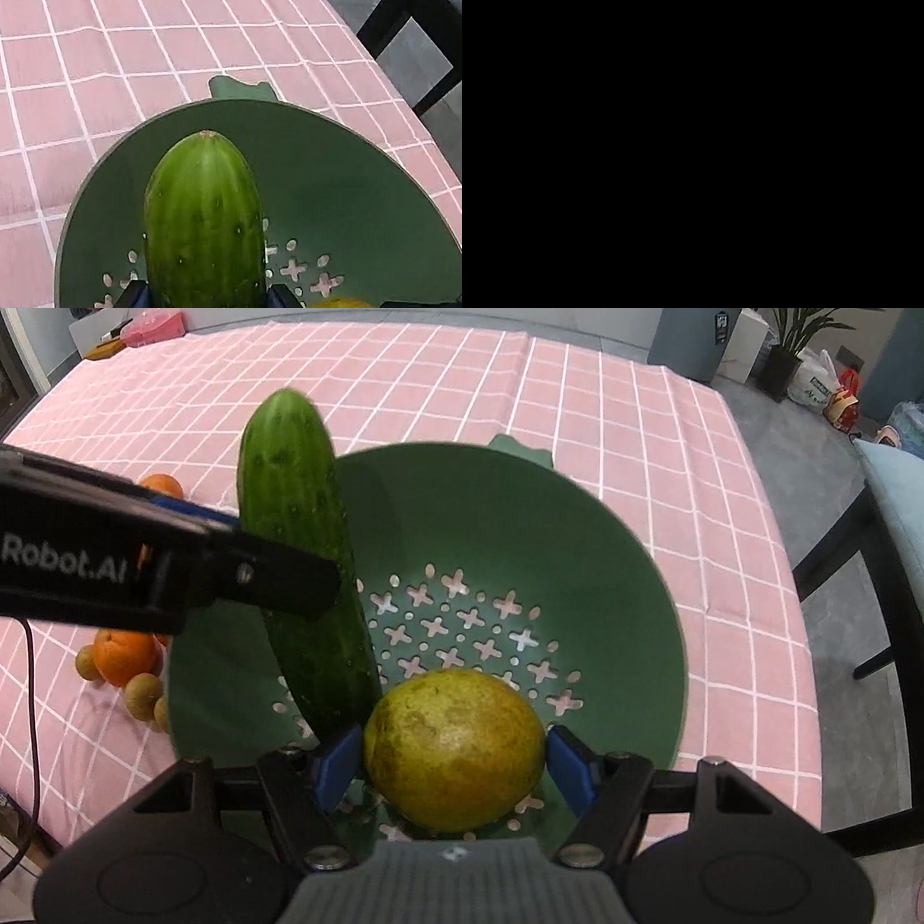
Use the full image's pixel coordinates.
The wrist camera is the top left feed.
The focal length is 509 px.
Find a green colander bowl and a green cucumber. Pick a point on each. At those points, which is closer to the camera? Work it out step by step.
Green colander bowl: at (348, 163), depth ≈ 25.9 cm
Green cucumber: at (205, 265), depth ≈ 12.6 cm
Depths: 12.6 < 25.9
Answer: green cucumber
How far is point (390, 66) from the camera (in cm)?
121.5
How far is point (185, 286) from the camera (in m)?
0.130
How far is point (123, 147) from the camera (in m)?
0.199
